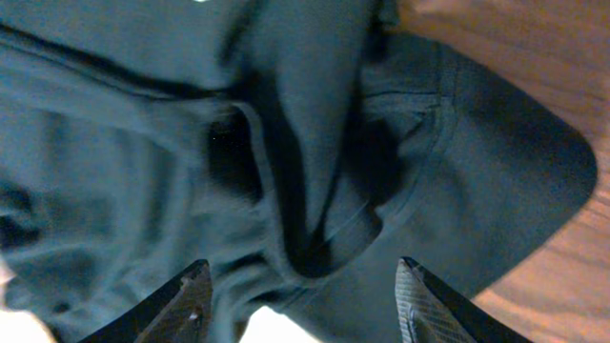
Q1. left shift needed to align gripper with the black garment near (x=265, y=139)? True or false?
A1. True

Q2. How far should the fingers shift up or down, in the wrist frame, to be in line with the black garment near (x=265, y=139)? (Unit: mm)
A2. up 16

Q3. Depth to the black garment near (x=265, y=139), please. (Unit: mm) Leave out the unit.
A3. 168

